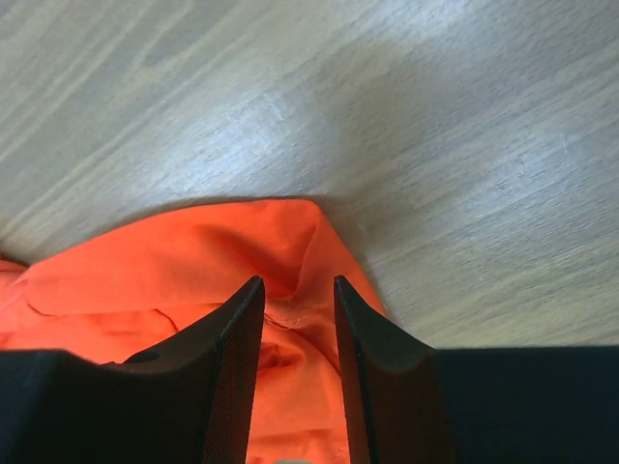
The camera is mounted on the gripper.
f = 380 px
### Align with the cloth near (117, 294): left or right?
That's left.

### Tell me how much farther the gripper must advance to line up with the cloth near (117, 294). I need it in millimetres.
I'd say 8 millimetres.

